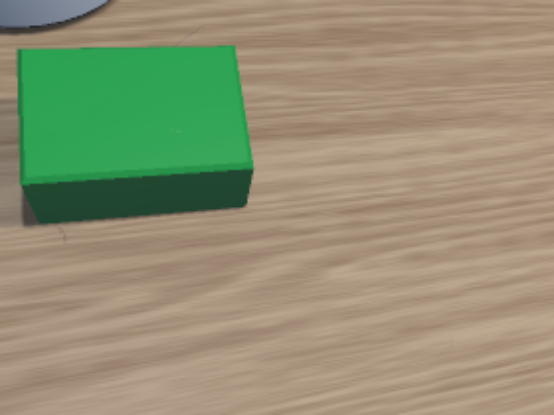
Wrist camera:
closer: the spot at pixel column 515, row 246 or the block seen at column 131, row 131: The block seen at column 131, row 131
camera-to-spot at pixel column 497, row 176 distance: 24.1 centimetres
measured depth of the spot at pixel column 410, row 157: 23.9 centimetres
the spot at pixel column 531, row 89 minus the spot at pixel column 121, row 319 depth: 5.2 centimetres
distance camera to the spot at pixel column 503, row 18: 27.1 centimetres
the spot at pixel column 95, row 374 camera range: 19.9 centimetres
